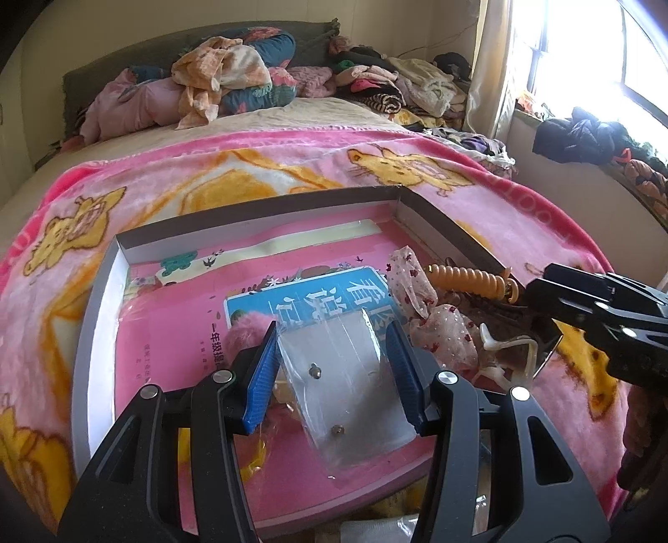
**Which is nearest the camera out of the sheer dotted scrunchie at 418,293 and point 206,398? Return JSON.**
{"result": "point 206,398"}

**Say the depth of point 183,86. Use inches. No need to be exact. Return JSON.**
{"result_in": 28}

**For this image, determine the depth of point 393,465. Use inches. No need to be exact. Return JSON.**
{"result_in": 4}

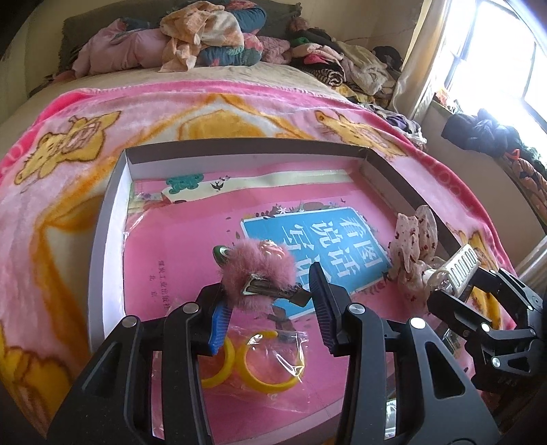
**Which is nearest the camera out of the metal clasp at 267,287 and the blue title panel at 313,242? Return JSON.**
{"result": "metal clasp"}

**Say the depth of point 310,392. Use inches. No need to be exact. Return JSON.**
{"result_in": 4}

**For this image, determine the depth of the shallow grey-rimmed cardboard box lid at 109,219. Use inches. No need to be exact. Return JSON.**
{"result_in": 4}

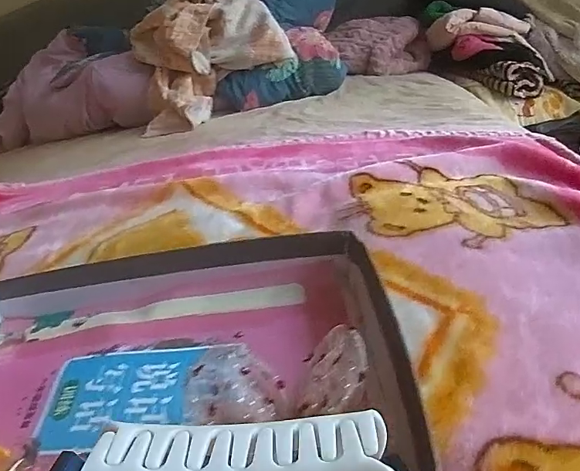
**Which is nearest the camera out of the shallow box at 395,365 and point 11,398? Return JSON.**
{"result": "shallow box at 395,365"}

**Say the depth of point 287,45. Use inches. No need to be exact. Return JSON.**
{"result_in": 44}

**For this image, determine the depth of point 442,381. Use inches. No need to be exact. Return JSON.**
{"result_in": 9}

